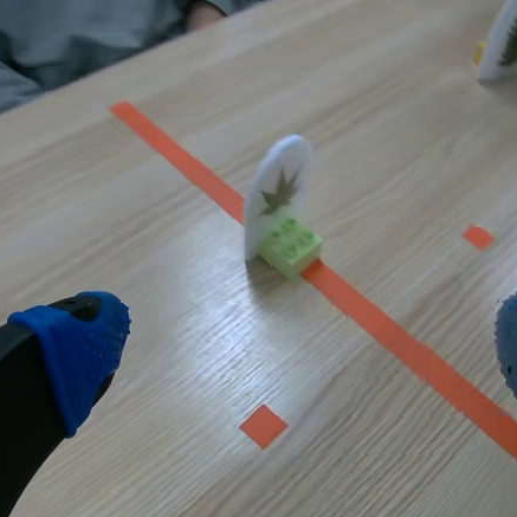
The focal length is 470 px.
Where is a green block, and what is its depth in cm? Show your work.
Pixel: (291, 247)
Endpoints: (274, 268), (307, 229)
Span in the image = sqrt((307 - 274)^2 + (268 - 229)^2) = 51 px
Physical span: about 3.4 cm
Depth = focal length * physical span / span in the image = 470 * 3.4 / 51 = 31.3 cm
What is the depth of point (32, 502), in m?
0.237
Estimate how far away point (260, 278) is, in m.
0.311
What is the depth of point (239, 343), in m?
0.285
